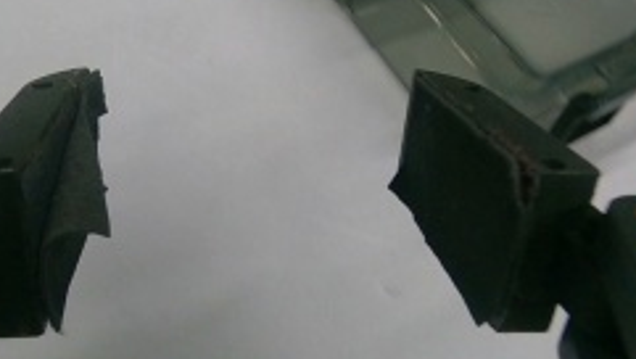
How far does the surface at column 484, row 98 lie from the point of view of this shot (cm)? 10.2 cm.
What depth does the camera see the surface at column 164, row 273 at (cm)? 14.3 cm.
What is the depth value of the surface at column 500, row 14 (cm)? 20.6 cm.
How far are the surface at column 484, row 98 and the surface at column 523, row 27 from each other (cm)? 11.2 cm.
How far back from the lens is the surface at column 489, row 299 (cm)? 9.0 cm.
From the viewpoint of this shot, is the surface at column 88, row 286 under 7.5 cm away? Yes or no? No.
